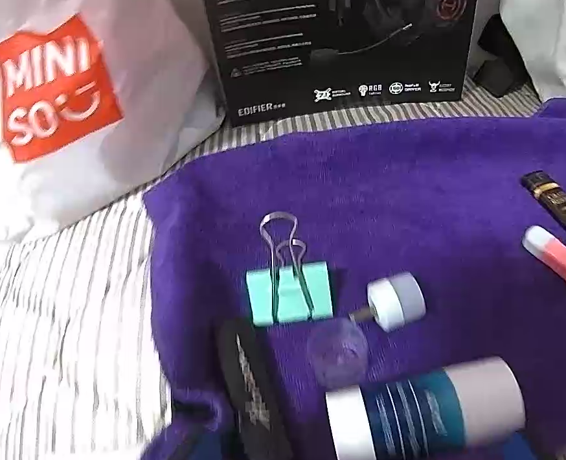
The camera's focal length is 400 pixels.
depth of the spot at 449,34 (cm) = 29
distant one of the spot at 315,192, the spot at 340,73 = spot at 340,73
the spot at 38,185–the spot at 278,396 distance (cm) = 23
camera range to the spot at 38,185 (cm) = 25
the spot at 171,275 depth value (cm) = 20
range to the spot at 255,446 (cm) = 15
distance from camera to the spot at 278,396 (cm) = 17
